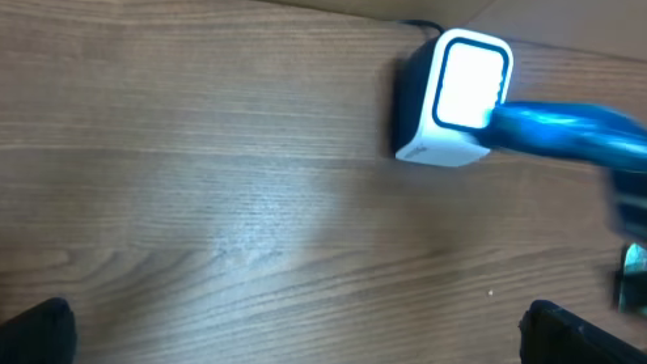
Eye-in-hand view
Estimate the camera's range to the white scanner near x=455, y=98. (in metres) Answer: 0.412
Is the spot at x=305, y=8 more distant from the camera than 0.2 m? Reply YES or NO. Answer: YES
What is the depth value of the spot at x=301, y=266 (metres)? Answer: 0.415
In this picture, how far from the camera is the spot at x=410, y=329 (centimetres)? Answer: 44.6
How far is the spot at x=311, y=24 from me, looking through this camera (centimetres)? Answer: 45.6
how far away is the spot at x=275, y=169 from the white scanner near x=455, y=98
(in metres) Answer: 0.185
